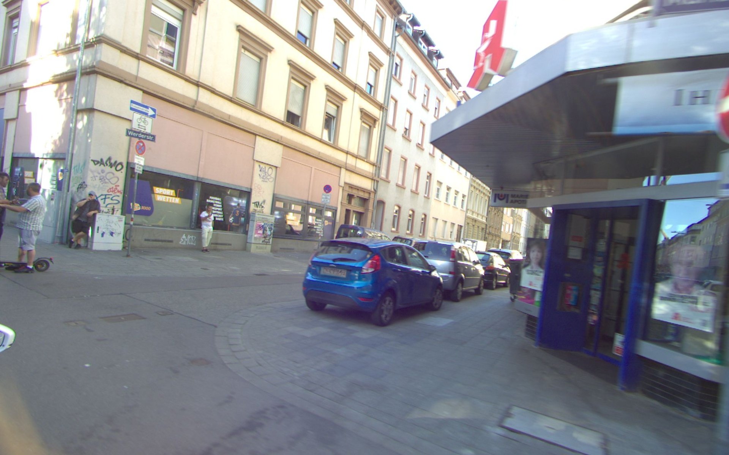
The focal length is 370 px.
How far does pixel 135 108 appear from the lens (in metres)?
10.2

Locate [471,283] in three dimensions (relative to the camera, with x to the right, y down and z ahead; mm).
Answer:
(3143, 1329, 11243)

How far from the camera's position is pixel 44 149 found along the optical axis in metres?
12.4

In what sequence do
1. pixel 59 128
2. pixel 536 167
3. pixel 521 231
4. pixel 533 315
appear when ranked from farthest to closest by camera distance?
pixel 521 231 → pixel 59 128 → pixel 536 167 → pixel 533 315

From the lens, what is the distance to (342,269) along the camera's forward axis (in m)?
6.36

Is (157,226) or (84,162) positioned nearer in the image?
(84,162)

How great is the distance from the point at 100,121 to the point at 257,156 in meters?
5.96

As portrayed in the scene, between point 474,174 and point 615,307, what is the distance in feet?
12.0

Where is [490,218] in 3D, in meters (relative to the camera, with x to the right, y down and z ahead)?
(17.54, -2.62, 52.86)

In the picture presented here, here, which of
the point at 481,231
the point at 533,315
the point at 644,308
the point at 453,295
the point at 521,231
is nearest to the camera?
the point at 644,308

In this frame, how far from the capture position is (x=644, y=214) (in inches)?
175

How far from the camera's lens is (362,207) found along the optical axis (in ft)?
81.0

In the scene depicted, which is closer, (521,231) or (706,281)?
(706,281)

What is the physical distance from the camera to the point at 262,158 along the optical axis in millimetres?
16364

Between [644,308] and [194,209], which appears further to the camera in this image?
[194,209]

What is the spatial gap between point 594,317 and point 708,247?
222 centimetres

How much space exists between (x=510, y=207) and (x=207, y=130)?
11028 mm

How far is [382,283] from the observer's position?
6320 millimetres

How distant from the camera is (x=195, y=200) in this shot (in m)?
14.0

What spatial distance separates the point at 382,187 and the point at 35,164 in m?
17.9

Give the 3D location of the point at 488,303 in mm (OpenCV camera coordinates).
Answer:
(3441, 1798, 10550)

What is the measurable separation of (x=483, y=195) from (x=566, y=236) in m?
44.4

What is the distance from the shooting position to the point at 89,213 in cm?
1070
